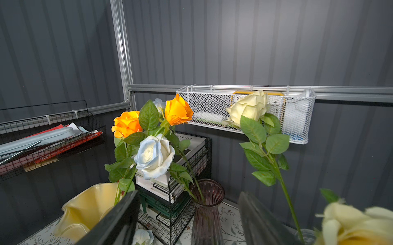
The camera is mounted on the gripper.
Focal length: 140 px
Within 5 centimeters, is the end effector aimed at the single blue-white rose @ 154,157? no
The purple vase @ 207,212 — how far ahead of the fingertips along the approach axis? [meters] 0.147
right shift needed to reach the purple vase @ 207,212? yes
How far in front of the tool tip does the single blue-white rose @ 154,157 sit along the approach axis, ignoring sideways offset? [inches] 5.3
